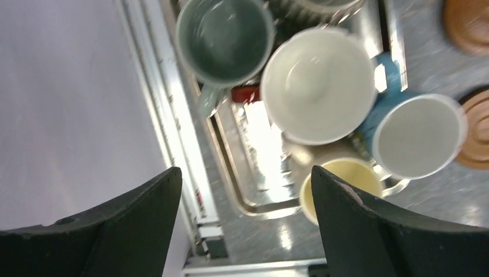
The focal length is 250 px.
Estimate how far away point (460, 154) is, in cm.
32.4
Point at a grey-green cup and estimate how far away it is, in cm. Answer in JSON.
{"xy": [225, 27], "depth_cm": 30.5}
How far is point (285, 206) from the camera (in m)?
0.381
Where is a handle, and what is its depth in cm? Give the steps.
Pixel: (213, 94)
Edges: (199, 112), (217, 87)
Size in pixels = √((217 - 199)² + (112 - 87)²) = 31 px
Real size ≈ 3.4 cm
Depth = focal length × real size / size in pixels = 250 × 3.4 / 31 = 27.4 cm
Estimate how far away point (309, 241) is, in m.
0.401
